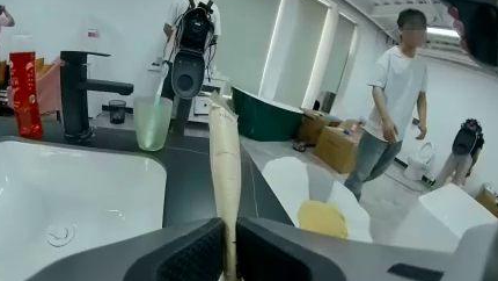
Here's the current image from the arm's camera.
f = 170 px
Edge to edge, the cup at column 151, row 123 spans 6.7 cm.
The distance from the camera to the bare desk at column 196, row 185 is 28.5 cm.
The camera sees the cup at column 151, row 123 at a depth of 31.1 cm.
